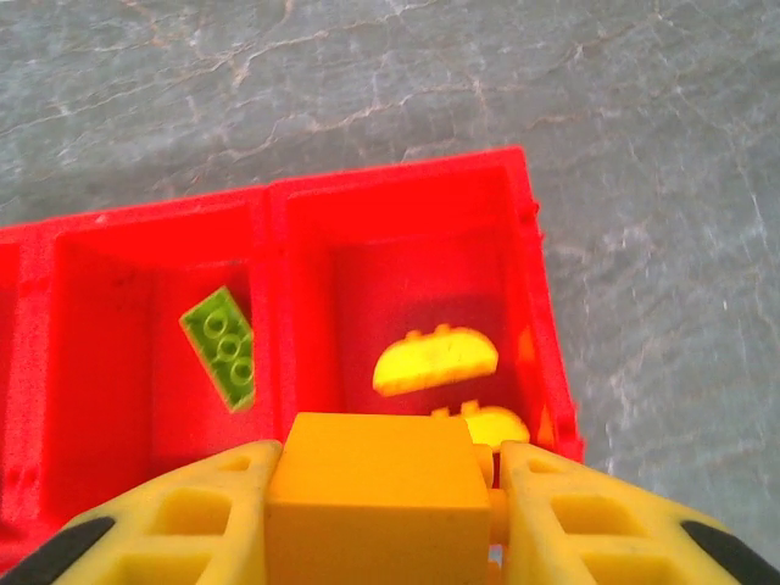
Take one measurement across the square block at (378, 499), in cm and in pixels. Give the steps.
True span ≈ 3.4 cm
Edges: (267, 499), (488, 499)
Span in pixels = 488 - 267 = 221 px
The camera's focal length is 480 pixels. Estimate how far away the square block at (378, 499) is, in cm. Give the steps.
Depth = focal length * true span / span in pixels = 480 * 3.4 / 221 = 7.4 cm
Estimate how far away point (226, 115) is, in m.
0.330
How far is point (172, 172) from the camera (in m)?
0.327
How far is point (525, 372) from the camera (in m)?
0.228
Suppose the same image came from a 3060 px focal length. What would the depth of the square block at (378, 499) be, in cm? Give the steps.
Depth = focal length * true span / span in pixels = 3060 * 3.4 / 221 = 47.1 cm
